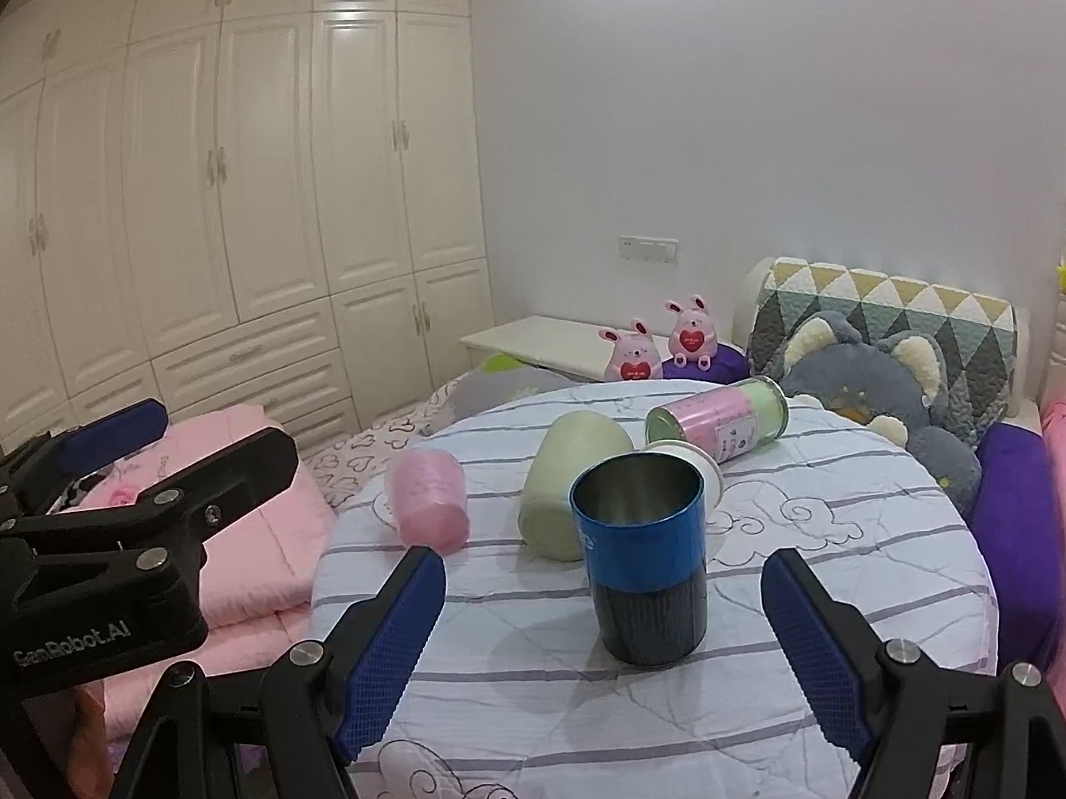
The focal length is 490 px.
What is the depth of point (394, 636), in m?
0.08
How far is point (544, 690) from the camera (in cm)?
24.0
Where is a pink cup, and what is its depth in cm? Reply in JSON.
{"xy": [426, 490], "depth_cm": 33.7}
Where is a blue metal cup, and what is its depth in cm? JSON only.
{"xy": [638, 508], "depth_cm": 26.5}
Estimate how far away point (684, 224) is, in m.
1.42
